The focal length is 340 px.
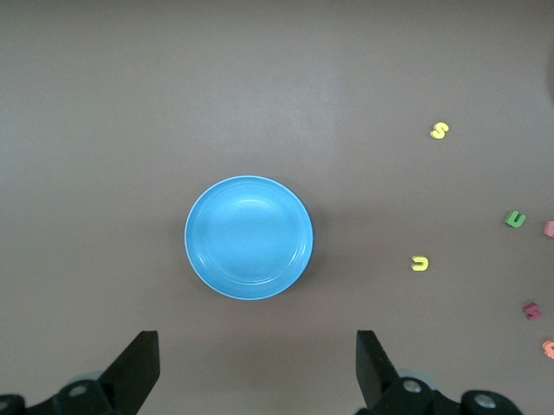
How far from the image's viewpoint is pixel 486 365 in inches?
22.90

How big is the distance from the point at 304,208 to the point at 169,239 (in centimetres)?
22.5

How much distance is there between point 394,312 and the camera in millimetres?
565

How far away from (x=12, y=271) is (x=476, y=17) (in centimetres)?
83.5

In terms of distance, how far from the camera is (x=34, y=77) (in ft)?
1.657

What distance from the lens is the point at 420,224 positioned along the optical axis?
1.778 feet

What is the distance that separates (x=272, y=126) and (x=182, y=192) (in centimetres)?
17.6

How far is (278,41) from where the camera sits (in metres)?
0.498

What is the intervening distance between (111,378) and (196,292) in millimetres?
458

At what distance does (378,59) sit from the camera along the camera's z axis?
50.2cm

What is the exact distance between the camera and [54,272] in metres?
0.554

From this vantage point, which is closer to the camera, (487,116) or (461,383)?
(487,116)

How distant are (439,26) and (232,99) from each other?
1.074 ft

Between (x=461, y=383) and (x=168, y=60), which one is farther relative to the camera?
(x=461, y=383)

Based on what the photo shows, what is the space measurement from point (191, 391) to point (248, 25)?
611mm

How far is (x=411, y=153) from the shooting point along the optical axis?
1.719 ft

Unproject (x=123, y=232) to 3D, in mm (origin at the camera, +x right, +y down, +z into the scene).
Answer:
(-254, 34, 543)

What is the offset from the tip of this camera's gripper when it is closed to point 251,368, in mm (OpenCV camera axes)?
(-39, 212, 417)

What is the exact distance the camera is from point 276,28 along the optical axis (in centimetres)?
49.5

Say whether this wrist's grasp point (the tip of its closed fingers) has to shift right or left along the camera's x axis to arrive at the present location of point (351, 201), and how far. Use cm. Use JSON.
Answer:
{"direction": "right", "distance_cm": 12.5}

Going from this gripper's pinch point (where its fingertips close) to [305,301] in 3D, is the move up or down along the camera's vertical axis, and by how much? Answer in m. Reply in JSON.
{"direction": "down", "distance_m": 0.089}

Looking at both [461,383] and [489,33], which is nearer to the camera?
[489,33]

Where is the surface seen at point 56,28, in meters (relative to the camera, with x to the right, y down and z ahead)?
(-0.331, -0.271, 0.495)

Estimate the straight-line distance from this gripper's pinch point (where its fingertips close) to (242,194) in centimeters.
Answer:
37.5

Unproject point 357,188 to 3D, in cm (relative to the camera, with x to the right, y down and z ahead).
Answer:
(12.3, -3.6, 53.3)
